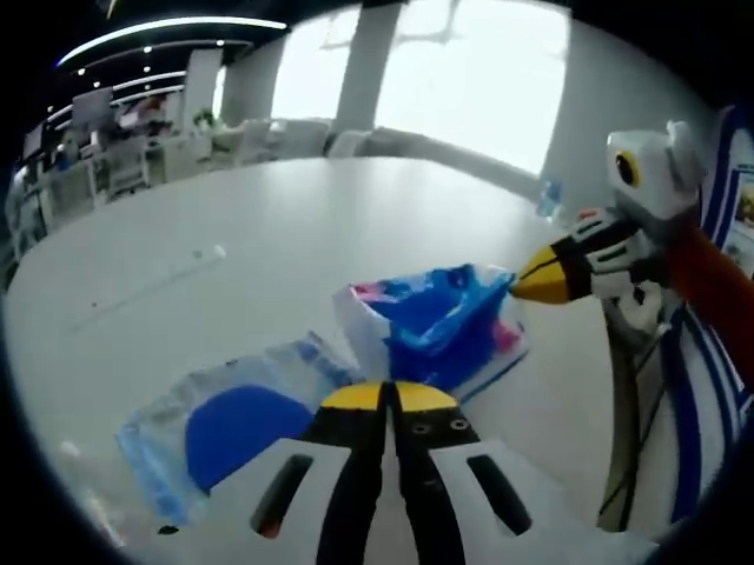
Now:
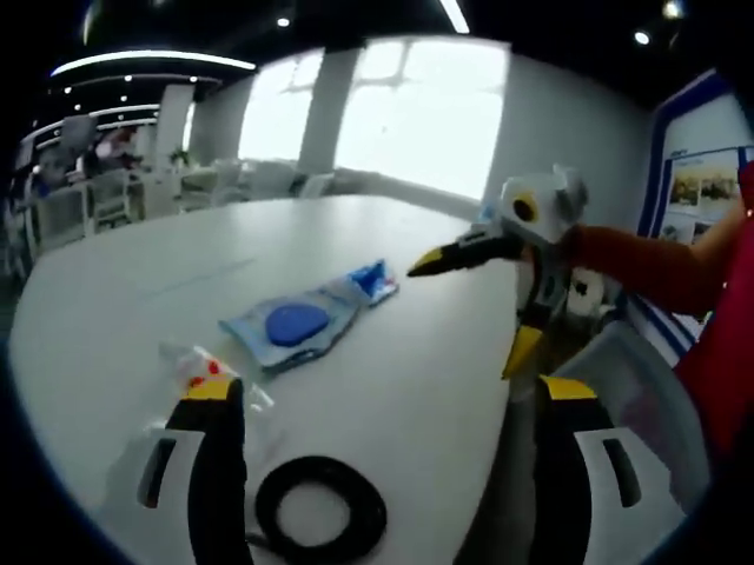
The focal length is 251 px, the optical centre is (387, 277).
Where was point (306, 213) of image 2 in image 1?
[330, 176]
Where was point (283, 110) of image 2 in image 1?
[319, 67]
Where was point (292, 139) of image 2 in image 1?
[329, 97]
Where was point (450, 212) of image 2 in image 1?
[507, 185]
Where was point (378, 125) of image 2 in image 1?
[424, 82]
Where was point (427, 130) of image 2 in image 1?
[480, 90]
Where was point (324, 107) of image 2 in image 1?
[363, 64]
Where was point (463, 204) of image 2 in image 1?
[521, 177]
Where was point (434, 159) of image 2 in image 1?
[487, 123]
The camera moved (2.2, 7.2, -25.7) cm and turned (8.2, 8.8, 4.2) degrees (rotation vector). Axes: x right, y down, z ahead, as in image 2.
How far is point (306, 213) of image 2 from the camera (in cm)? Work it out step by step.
Same point in image 1: (330, 176)
Lens distortion: too large to triangulate
Estimated depth ≈ 102.9 cm
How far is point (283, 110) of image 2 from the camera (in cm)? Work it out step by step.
Same point in image 1: (319, 67)
Lens distortion: too large to triangulate
Estimated depth ≈ 288.5 cm
